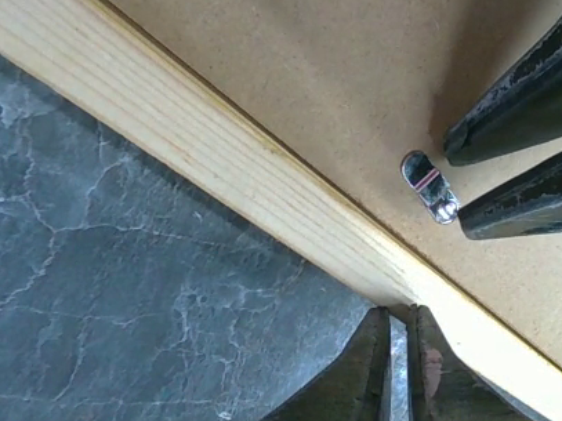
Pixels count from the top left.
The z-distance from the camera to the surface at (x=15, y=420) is 0.145m.
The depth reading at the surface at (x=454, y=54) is 0.133m.
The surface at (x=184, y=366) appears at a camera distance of 0.154m.
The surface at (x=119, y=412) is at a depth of 0.153m.
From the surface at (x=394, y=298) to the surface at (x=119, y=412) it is 0.072m.
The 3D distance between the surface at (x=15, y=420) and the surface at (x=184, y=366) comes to 0.037m.
